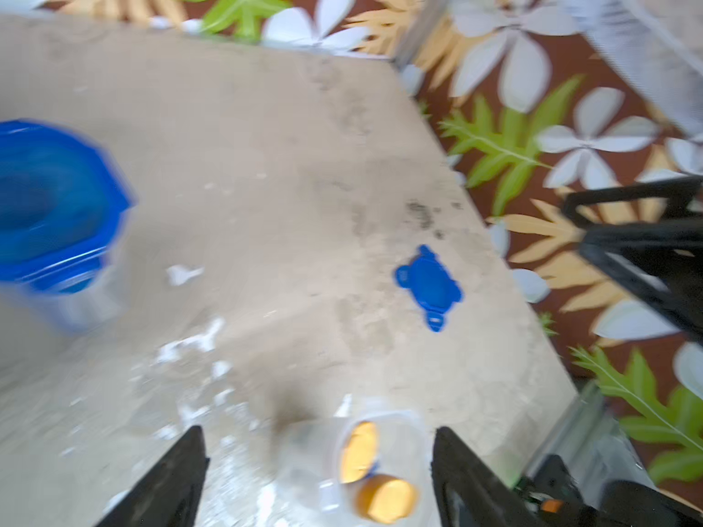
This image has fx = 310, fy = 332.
Tell me how to nudge the arm so it's aiming right at the cup at (377, 471).
(A) right: 41 mm, then down: 130 mm (B) left: 41 mm, then up: 130 mm (C) right: 41 mm, then up: 130 mm (D) left: 41 mm, then down: 130 mm
Answer:
A
Would a 36 mm advance of the TCP along its approach vector fall short of the cup at (377, 471)?
(A) Yes (B) No
Answer:
A
